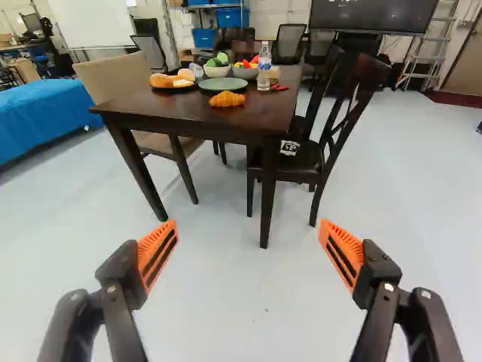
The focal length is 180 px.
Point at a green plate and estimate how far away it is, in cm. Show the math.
Pixel: (216, 84)
Edges: (198, 84), (247, 84)
Size in the image = 247 − 198 = 49 px
Actual size ≈ 24.9 cm
Distance from the camera = focal length × actual size / size in the image = 180 × 24.9 / 49 = 91.5 cm
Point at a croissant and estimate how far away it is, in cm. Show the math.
Pixel: (227, 98)
Edges: (211, 98), (245, 98)
Size in the image = 245 − 211 = 34 px
Actual size ≈ 13.3 cm
Distance from the camera = focal length × actual size / size in the image = 180 × 13.3 / 34 = 70.4 cm
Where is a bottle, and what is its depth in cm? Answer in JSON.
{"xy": [265, 54], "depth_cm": 77.5}
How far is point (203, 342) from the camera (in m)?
0.71
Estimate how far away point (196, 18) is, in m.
3.40
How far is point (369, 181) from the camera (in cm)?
143.9
